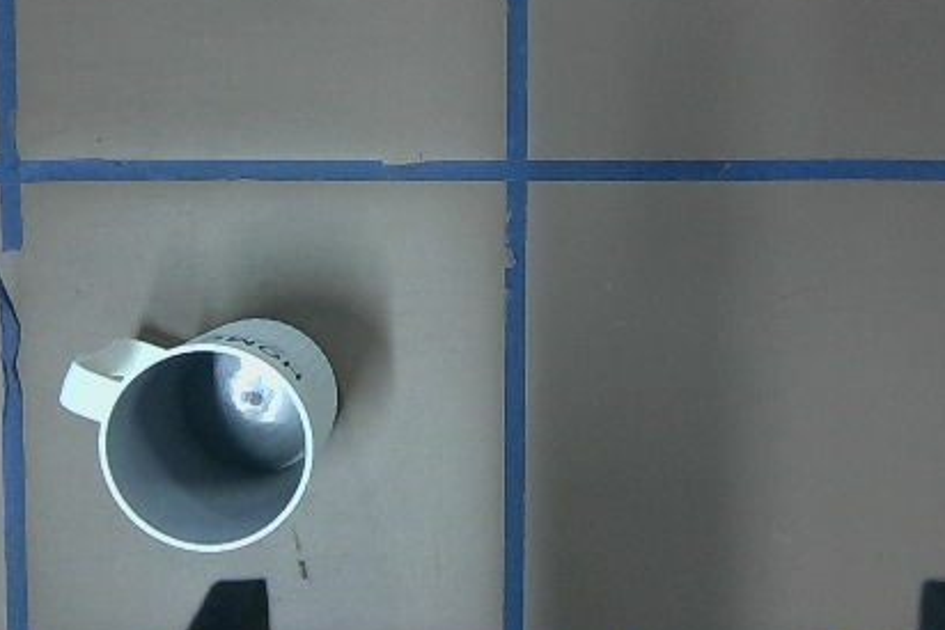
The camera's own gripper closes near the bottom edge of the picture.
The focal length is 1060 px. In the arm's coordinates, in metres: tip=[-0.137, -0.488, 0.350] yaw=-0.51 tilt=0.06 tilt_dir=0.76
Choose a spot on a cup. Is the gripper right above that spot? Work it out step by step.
Cup: pixel (214, 422)
Going straight down, the gripper lands at: (516, 312)
Gap right in the image ~ -0.146 m
Gap up in the image ~ -0.052 m
Image right, in the arm's axes = (cos(yaw), sin(yaw)) = (cos(-0.51), sin(-0.51)) = (0.873, -0.488)
Image up, in the arm's axes = (-sin(yaw), cos(yaw)) = (0.488, 0.873)
Move = gap right * image right + gap up * image up = -0.146 * (0.873, -0.488) + (-0.052) * (0.488, 0.873) = (-0.153, 0.026) m
Target = tip + move = (-0.137, -0.488) + (-0.153, 0.026) = (-0.290, -0.462) m
Distance to move = sqrt((-0.153)**2 + 0.026**2) = 0.155 m
Lined up (within 0.02 m)? 0.155 >= 0.02, so no
